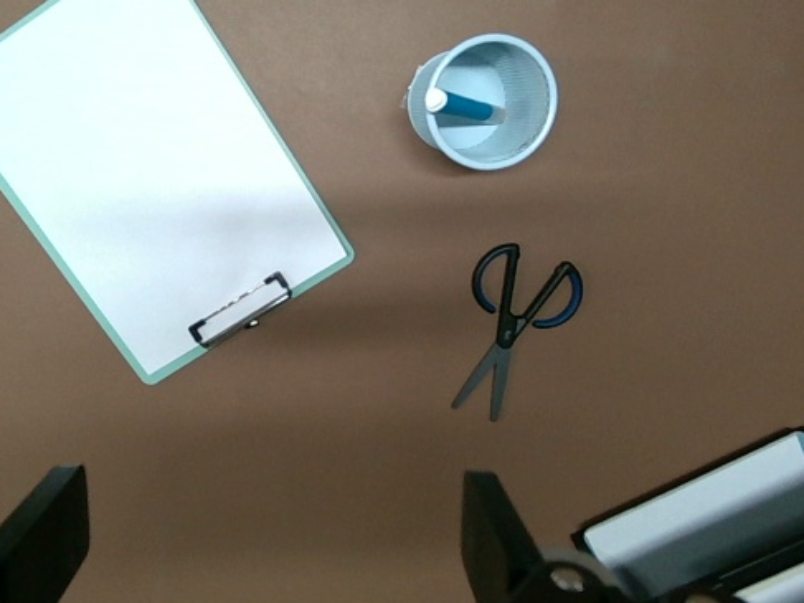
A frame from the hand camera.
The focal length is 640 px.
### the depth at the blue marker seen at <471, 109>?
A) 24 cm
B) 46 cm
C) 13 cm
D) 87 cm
B) 46 cm

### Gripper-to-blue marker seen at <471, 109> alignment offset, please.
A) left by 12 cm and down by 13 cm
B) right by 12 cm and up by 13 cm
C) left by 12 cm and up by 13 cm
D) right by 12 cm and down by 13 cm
B) right by 12 cm and up by 13 cm

